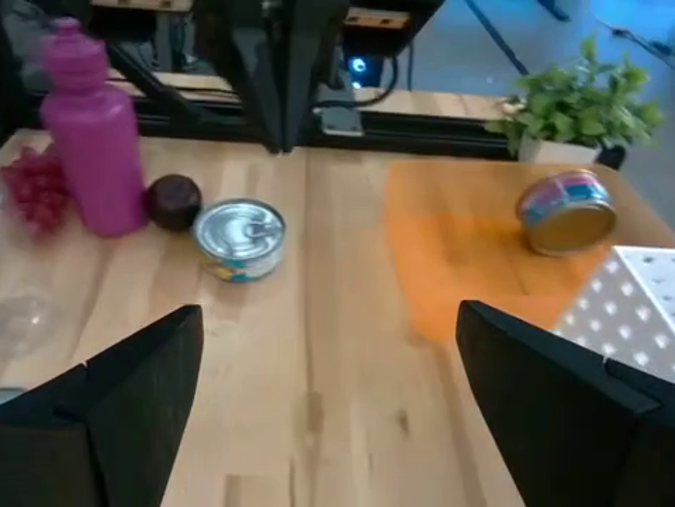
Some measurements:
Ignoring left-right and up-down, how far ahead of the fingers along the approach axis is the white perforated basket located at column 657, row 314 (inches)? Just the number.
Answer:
5.8
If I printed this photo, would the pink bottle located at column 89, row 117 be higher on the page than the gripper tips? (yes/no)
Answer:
yes
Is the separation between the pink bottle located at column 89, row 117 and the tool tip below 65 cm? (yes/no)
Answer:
yes
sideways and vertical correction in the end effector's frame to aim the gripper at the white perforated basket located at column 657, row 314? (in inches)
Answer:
right by 8.1; down by 3.0
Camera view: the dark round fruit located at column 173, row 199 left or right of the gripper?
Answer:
left
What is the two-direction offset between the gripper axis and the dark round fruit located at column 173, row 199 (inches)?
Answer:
left by 5.1; down by 2.2
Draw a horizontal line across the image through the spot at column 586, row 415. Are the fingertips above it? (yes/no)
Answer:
yes
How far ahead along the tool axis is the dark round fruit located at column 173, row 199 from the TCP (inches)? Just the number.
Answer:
13.1
